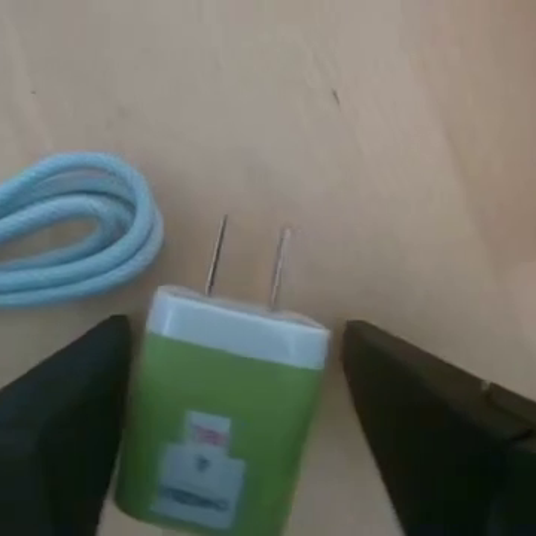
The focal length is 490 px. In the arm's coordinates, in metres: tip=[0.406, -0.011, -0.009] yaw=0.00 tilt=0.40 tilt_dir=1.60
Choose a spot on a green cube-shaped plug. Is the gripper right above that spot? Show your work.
Green cube-shaped plug: at (221, 402)
Where the gripper would land: (253, 349)
Error right in the picture ≈ -0.008 m
Error up in the picture ≈ -0.007 m
Picture right, in the arm's axes = (cos(yaw), sin(yaw)) = (cos(0.00), sin(0.00)) = (1.000, 0.000)
Picture up, in the arm's axes = (-sin(yaw), cos(yaw)) = (0.000, 1.000)
Move = error right × picture right + error up × picture up = -0.008 × (1.000, 0.000) + (-0.007) × (0.000, 1.000) = (-0.008, -0.007) m
Goal = tip + move = (0.406, -0.011) + (-0.008, -0.007) = (0.398, -0.018) m
Distance to move = √((-0.008)² + (-0.007)²) = 0.011 m
Lined up (within 0.02 m)? 0.011 < 0.02, so yes
